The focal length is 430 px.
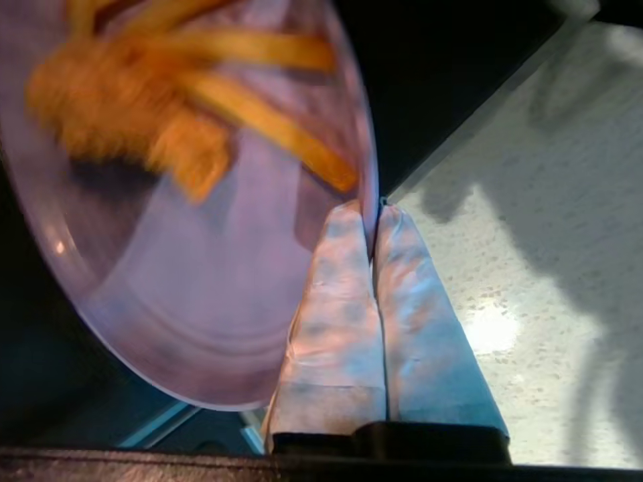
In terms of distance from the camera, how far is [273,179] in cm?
16.7

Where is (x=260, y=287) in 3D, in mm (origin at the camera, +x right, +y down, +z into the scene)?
(-26, 20, 182)

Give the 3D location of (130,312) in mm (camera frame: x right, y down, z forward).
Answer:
(-91, 34, 207)

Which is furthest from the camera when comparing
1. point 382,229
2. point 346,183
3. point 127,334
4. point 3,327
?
point 3,327

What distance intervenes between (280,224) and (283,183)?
0.017 metres

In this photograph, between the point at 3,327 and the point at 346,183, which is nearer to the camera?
the point at 346,183

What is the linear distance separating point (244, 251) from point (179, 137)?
5.2 centimetres

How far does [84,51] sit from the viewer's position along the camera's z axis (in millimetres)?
170

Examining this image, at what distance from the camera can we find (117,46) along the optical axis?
16.9 centimetres

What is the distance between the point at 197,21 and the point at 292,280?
0.104 metres

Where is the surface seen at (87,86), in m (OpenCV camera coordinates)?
(-0.091, -0.060, 0.168)

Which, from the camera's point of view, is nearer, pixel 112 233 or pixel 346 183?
pixel 346 183

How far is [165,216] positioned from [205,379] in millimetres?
76

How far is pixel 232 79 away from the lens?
0.160 metres

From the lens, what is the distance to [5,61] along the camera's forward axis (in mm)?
183

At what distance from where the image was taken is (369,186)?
123 mm

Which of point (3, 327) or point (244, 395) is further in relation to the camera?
point (3, 327)

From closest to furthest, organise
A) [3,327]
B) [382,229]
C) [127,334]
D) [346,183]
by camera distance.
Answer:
[382,229] < [346,183] < [127,334] < [3,327]

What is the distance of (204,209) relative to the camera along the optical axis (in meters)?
0.189

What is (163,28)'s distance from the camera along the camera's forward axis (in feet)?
0.541

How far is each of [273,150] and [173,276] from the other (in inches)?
3.23

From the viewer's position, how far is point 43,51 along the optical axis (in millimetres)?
182
